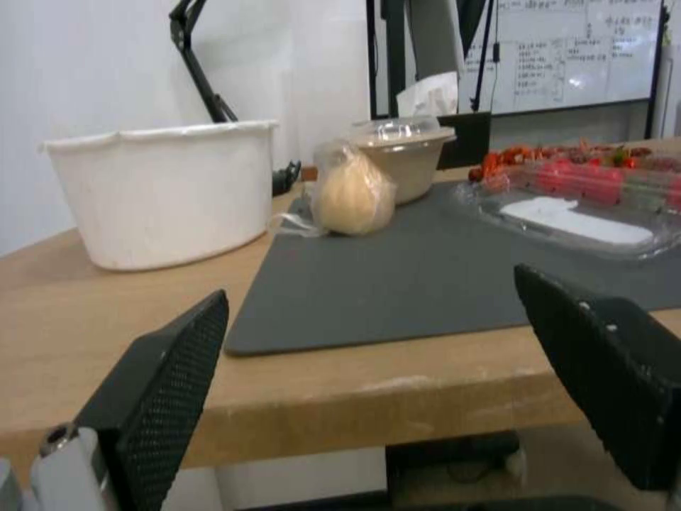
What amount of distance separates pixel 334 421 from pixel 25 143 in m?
0.91

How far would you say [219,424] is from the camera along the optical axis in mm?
152

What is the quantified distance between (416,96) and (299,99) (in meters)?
0.24

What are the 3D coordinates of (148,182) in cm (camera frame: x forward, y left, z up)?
(28.7, 16.0, 4.8)

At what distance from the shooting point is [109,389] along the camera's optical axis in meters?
0.08

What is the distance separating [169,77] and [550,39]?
104.34 inches

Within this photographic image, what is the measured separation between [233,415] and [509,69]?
281.4 cm

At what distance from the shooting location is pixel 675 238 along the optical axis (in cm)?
23.4

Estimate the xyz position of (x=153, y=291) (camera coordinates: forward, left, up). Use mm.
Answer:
(276, 150, -20)

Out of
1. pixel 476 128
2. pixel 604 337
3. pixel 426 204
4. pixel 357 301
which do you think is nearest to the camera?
pixel 604 337

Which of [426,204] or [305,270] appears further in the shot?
[426,204]

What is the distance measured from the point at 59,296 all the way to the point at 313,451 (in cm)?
26.5

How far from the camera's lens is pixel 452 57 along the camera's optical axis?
1.24m

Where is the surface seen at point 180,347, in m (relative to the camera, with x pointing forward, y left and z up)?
(0.089, 0.041, -0.017)

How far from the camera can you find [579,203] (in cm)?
32.9

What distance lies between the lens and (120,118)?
728 mm

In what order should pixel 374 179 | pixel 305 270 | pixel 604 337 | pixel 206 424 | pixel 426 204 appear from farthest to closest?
pixel 426 204 → pixel 374 179 → pixel 305 270 → pixel 206 424 → pixel 604 337

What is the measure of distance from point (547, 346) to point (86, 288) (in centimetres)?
34.5

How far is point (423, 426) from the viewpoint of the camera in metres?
0.15

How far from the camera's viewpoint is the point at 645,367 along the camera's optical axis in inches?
2.72

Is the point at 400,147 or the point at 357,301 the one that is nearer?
the point at 357,301

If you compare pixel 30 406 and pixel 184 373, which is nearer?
pixel 184 373

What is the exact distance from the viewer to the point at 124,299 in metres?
0.27
